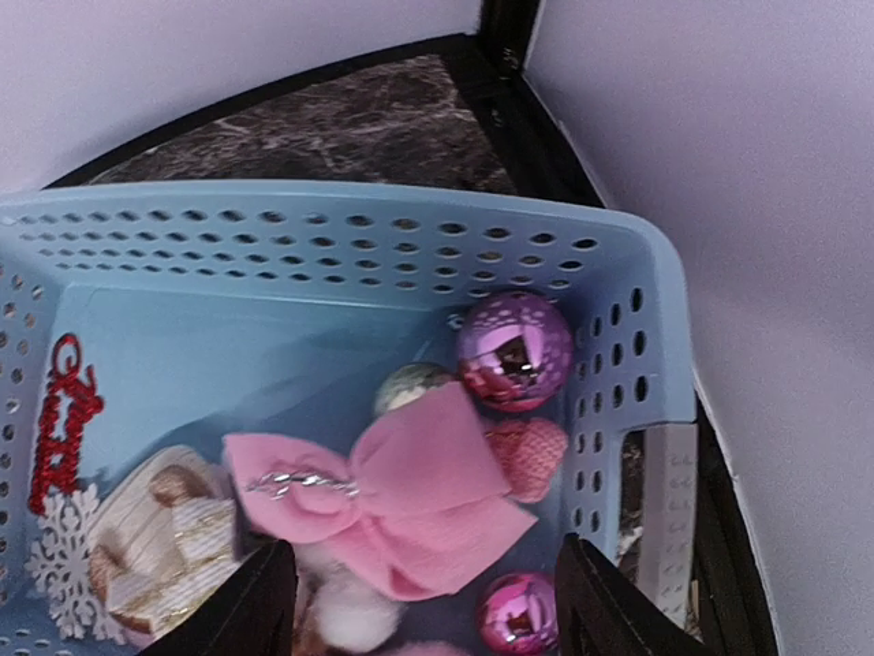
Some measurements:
<question>Which side of the photo is the basket near <226, 306> on, right or left? Format: JSON</question>
<answer>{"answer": "left"}</answer>
<question>With 12 o'clock as straight ahead, which is closer to the direction of the basket near <226, 306> for a viewer in front of the camera looking back at it: 9 o'clock or 3 o'clock? Format: JSON</question>
<answer>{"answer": "3 o'clock"}</answer>
